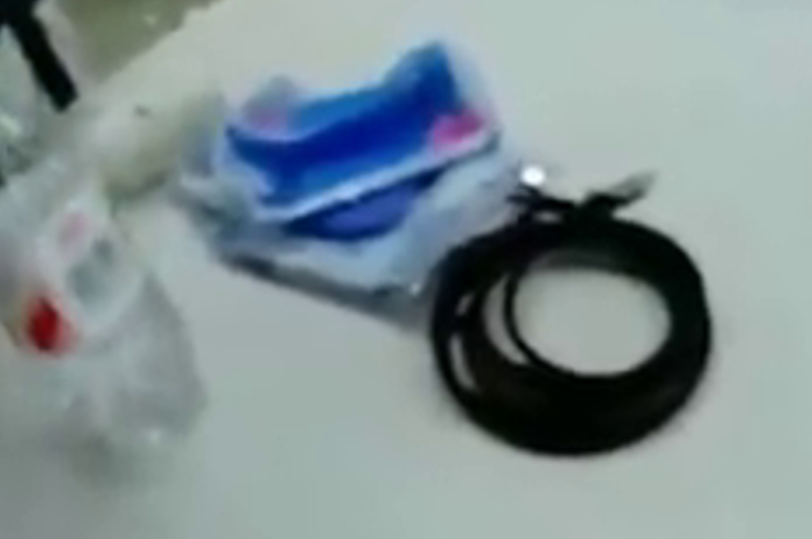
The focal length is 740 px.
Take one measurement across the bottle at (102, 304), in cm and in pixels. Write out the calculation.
Physical size: about 5.4 cm
Endpoints: (29, 352), (150, 273)
Apparent size = sqrt((150 - 29)^2 + (352 - 273)^2) = 145 px
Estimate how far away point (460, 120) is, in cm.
37.6
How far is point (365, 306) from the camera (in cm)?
32.0
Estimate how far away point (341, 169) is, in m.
0.376
